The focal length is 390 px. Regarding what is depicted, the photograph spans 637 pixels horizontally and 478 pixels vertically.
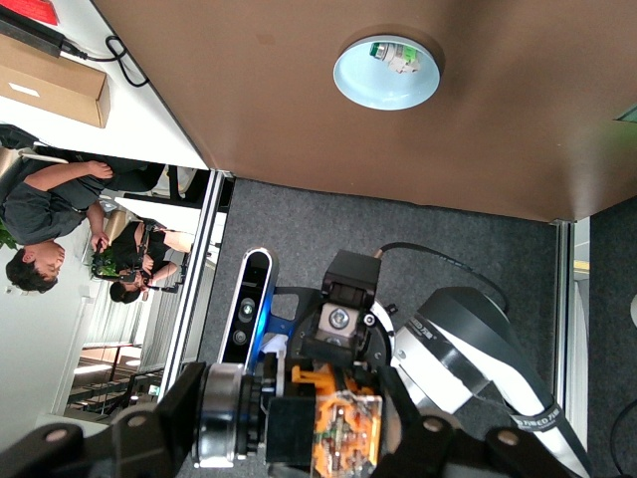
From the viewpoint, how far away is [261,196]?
4.334 ft

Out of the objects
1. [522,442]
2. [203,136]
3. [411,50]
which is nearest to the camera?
[522,442]

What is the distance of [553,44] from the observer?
1.829ft

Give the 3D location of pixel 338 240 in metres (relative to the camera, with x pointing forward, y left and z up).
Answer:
(1.294, -0.060, 0.002)

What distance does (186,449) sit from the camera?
0.128 m

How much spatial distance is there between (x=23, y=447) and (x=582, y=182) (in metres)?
1.132

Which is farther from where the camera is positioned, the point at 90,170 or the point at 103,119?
the point at 90,170

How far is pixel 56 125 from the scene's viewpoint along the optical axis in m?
1.128

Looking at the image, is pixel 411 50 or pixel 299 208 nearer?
pixel 411 50

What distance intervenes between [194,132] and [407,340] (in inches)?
33.53

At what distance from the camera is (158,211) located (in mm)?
2022

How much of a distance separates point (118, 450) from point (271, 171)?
3.786 feet

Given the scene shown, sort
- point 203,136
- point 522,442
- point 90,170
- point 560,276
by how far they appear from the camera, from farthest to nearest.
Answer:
point 90,170, point 560,276, point 203,136, point 522,442

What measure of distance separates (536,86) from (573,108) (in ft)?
0.322

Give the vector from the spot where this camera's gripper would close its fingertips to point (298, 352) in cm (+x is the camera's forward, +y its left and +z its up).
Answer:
(14.3, 0.8, -2.9)

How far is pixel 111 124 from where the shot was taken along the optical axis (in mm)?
1060

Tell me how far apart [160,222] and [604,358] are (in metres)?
2.173

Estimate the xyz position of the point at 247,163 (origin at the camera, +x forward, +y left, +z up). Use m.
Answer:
(1.183, 0.226, 0.237)

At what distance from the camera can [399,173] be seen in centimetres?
106.9

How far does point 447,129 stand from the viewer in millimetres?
819

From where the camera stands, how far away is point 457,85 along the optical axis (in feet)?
2.221

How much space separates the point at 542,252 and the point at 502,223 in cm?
15.7

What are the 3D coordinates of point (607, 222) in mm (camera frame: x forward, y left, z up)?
(1126, -846, 54)

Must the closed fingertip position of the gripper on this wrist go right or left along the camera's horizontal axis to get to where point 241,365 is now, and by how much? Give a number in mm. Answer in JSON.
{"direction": "left", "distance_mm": 19}

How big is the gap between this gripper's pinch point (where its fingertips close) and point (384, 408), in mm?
45

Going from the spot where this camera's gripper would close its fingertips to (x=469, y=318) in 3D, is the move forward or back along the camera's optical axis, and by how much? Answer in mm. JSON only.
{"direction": "forward", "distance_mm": 232}

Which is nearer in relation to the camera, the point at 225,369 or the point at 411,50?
the point at 225,369
